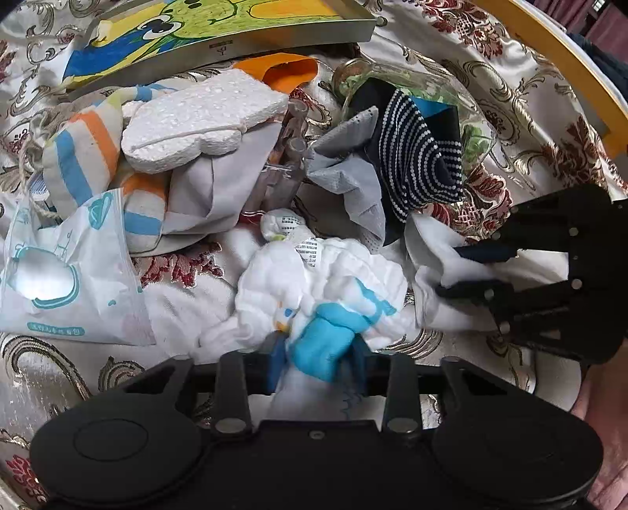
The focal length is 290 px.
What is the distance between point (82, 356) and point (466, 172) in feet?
1.097

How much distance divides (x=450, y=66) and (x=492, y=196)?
0.214 meters

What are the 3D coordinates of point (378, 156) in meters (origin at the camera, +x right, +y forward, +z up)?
(0.042, 0.188, 0.079)

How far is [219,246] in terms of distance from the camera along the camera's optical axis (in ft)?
0.585

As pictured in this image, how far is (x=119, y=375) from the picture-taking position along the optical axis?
11.7 centimetres

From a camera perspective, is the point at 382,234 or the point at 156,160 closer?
the point at 156,160

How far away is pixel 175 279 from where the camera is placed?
149 mm

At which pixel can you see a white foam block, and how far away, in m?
(196, 117), 0.132 m

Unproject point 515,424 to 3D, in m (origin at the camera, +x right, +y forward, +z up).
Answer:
(0.047, 0.051, -0.036)

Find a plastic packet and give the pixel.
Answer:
(59, 282)

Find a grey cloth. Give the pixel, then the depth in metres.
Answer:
[349, 176], 0.155 metres

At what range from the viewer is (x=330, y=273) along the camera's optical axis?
15.8 centimetres

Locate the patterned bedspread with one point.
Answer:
[510, 117]

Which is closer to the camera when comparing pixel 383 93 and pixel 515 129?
pixel 383 93

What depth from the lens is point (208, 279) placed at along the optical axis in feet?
0.521

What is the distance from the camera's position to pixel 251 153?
14.7 cm

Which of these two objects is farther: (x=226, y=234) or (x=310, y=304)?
(x=226, y=234)

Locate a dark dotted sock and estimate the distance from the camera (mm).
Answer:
(412,157), 185 mm

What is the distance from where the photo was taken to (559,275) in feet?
0.730

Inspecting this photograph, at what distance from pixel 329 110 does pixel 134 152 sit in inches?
8.15

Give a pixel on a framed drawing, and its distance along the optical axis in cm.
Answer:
[219,43], 21.2 cm

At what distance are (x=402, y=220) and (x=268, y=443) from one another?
19.3 cm

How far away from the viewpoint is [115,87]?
0.150 metres
